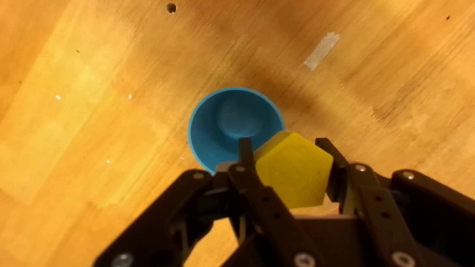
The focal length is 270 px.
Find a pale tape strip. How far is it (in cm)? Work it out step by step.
Location: (322, 50)
Endpoints: (308, 67), (335, 33)
Span in the image = √((335 − 308)² + (67 − 33)²) = 43 px
Actual span ≈ 4.2 cm
Depth = focal length × actual span / span in the image = 270 × 4.2 / 43 = 26.4 cm
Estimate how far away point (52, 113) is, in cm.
31.7
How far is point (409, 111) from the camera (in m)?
0.289
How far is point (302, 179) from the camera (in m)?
0.144
